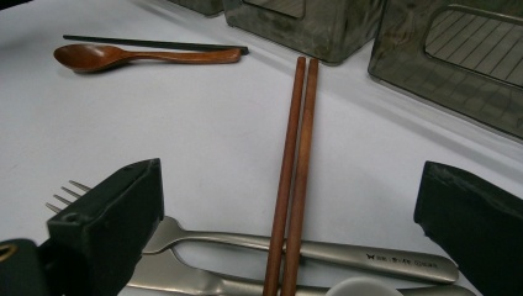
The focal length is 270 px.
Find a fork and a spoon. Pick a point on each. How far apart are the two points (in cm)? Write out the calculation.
Fork: at (415, 265), depth ≈ 11.7 cm
Spoon: at (85, 58), depth ≈ 25.5 cm
Gap in the image plane ≈ 27.3 cm
Depth gap = 25.5 − 11.7 = 13.8 cm
Total distance = √(gap in the image plane² + depth gap²) = √(27.3² + 13.8²) = 30.6 cm
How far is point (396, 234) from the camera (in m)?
0.130
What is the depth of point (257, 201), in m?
0.150
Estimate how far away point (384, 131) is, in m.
0.174
